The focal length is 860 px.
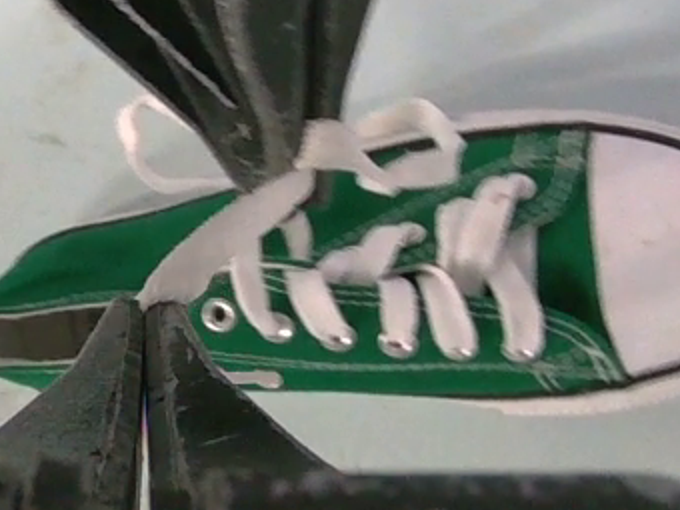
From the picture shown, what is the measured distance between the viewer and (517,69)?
311mm

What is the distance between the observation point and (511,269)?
260 millimetres

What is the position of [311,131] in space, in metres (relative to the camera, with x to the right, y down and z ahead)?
(-0.007, -0.026, 0.182)

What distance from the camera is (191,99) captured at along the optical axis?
0.193 meters

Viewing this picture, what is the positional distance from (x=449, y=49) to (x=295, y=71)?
0.538 feet

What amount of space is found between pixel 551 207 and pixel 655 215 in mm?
27

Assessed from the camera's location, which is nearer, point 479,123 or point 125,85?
point 479,123

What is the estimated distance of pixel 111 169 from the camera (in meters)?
0.335

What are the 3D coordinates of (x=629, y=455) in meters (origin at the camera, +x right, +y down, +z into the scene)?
(0.088, 0.063, 0.300)

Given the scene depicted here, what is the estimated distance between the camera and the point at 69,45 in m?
0.341

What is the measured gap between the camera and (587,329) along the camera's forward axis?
0.850 ft

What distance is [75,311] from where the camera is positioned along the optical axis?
273 mm

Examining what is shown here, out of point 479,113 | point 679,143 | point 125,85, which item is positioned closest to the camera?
point 679,143

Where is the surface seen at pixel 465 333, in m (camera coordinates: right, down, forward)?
(0.033, 0.021, 0.253)

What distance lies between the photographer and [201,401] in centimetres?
9.7

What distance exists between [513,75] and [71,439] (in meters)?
0.256

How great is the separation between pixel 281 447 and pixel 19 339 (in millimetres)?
205

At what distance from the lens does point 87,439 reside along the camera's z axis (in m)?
0.084

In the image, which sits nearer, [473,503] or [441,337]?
[473,503]

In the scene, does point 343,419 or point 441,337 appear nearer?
point 441,337

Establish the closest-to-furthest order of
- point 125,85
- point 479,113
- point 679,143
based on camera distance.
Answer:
point 679,143
point 479,113
point 125,85

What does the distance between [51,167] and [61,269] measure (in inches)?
2.85

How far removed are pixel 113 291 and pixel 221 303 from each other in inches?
1.88
